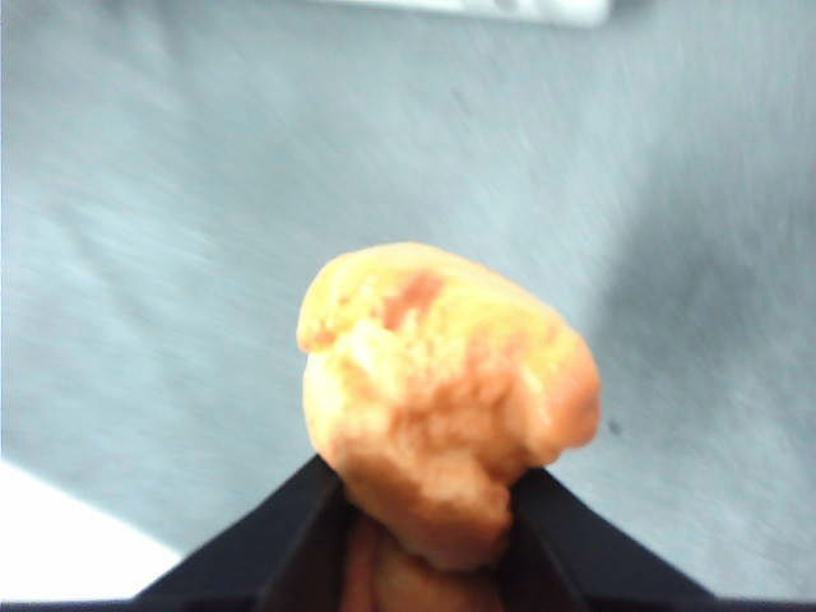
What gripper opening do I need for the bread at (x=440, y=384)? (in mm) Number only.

47

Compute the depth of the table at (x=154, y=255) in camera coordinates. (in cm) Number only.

33.0

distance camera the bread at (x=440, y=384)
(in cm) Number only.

8.5

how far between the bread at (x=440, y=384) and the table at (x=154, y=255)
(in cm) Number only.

29.2

